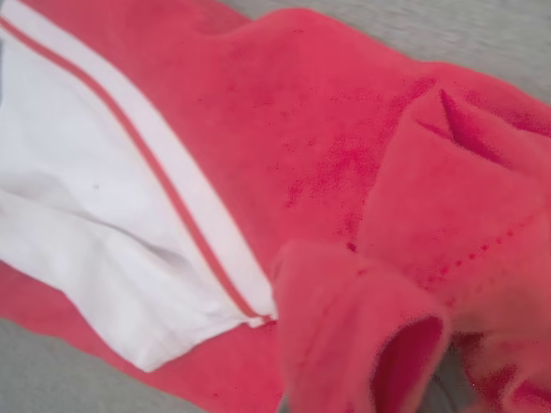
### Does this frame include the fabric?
Yes

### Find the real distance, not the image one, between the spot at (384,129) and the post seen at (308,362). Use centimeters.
Not in view

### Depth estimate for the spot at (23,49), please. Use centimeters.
19.1 cm

